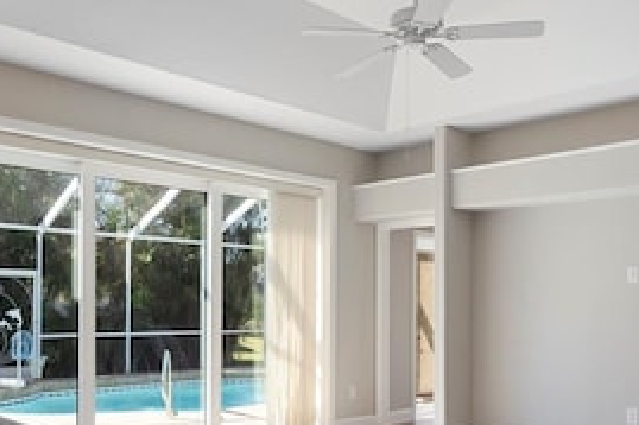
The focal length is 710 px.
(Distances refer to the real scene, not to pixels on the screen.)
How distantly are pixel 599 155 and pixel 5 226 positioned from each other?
4.47 metres

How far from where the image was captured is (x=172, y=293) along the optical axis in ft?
19.6

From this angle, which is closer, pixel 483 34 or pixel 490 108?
pixel 483 34

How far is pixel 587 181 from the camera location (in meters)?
5.71

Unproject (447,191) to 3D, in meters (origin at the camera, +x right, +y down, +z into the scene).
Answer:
(1.12, -0.16, 6.46)

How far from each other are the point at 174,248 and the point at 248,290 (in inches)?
34.7

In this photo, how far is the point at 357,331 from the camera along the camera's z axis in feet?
23.6

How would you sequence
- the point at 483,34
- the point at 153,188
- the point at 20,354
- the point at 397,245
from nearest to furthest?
the point at 483,34, the point at 20,354, the point at 153,188, the point at 397,245

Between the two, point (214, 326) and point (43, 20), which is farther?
point (214, 326)

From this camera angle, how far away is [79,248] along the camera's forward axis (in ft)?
17.4

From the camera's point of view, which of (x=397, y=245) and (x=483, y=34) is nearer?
(x=483, y=34)

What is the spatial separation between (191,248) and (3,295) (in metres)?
1.72

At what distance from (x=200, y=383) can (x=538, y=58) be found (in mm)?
3770

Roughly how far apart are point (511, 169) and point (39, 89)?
378cm

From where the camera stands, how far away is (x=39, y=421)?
514 centimetres

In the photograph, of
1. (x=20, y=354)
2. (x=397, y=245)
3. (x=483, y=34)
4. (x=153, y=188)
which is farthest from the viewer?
(x=397, y=245)

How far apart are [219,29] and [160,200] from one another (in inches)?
64.3

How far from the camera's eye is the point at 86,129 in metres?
5.30

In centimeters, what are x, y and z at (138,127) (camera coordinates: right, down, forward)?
(-142, -64, 562)

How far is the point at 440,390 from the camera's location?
20.7 feet

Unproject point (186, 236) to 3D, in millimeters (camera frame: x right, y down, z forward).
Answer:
(-1168, 228, 6170)

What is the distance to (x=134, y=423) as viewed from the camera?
561 centimetres

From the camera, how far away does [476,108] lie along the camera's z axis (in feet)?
20.2
